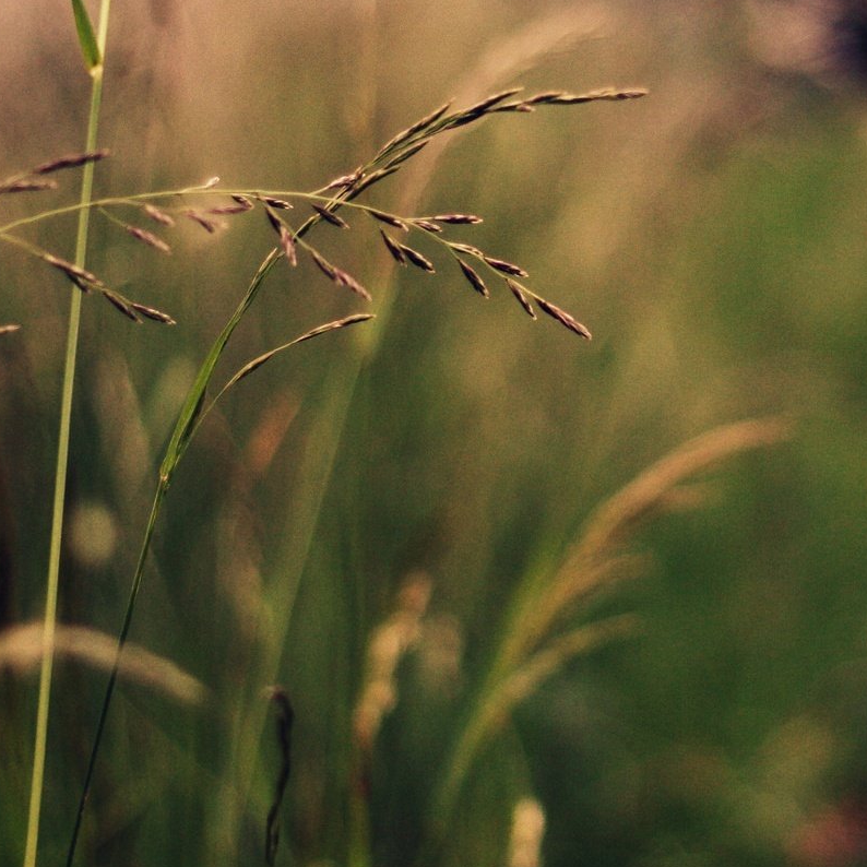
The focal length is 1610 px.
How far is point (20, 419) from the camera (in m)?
0.672
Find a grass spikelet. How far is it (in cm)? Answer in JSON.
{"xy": [389, 661], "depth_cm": 51.2}
